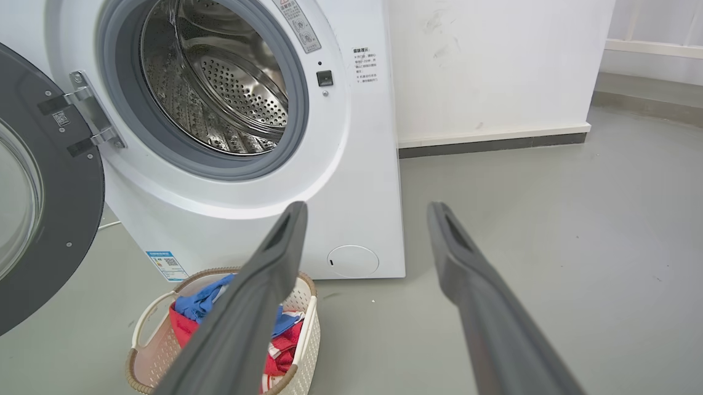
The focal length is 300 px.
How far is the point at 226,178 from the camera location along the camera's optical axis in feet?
1.926

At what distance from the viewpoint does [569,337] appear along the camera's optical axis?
0.557m

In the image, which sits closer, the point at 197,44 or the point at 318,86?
the point at 318,86

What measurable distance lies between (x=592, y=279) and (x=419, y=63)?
75.9 centimetres

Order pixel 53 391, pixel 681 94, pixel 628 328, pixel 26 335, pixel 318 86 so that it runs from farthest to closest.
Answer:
pixel 681 94 > pixel 26 335 > pixel 53 391 > pixel 628 328 > pixel 318 86

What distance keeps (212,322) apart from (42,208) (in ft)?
1.946

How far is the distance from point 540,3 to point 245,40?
0.836 metres

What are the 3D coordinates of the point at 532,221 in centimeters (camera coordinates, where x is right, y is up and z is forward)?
(49.1, -6.4, 81.0)

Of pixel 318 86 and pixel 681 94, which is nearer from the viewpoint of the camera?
pixel 318 86

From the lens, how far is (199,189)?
0.608m

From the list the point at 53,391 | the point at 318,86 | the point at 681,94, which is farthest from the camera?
the point at 681,94

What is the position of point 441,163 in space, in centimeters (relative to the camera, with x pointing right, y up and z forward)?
(32.9, 12.5, 110.6)

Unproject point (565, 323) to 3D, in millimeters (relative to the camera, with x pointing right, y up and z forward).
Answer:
(420, -249, 578)

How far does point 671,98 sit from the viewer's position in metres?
1.132

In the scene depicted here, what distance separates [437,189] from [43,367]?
1.124 meters

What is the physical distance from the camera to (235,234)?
0.650 metres

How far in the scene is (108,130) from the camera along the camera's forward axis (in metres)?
0.540

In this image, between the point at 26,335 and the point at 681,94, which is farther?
the point at 681,94

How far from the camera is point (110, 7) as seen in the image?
0.427 m

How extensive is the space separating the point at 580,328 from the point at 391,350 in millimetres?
370

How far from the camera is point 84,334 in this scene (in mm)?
748

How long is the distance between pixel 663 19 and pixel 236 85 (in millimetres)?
1679

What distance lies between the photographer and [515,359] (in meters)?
0.058
